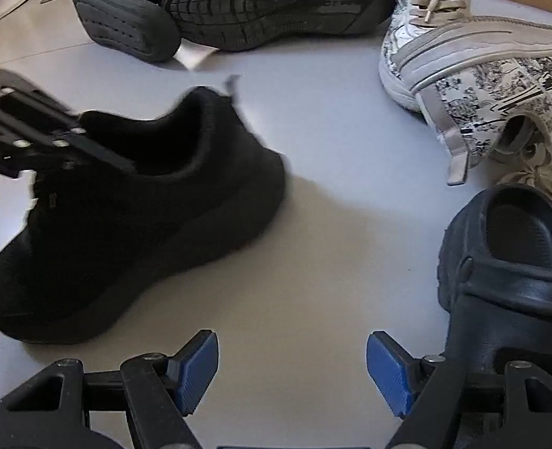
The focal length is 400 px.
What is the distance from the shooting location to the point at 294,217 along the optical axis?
1.068 ft

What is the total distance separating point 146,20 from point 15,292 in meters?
0.349

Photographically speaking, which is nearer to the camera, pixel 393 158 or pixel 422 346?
pixel 422 346

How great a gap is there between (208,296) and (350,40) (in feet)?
1.209

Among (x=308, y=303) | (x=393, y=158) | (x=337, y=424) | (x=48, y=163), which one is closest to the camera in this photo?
(x=48, y=163)

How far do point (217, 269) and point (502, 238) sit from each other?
8.37 inches

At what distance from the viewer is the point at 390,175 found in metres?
0.334

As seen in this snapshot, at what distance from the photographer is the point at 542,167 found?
0.300 m

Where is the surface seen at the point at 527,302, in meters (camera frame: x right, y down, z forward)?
(0.125, 0.037, 0.163)

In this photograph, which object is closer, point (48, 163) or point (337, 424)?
point (48, 163)

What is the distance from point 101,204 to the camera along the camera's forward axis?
8.89 inches

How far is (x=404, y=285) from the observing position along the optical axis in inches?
10.95

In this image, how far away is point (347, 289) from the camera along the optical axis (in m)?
0.283

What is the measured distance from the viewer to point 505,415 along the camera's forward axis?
59 mm

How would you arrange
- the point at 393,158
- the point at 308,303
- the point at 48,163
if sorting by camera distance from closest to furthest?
the point at 48,163
the point at 308,303
the point at 393,158

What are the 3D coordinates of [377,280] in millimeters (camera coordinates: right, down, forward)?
(75, 41, 283)

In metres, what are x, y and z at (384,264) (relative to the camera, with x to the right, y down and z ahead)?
(0.082, 0.030, 0.290)

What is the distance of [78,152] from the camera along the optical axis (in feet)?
0.628

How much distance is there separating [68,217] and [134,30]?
33.2 cm

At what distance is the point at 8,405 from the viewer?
0.060m

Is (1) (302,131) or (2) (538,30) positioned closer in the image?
(2) (538,30)

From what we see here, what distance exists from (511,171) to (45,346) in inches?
17.54

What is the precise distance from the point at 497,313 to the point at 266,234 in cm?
19.2
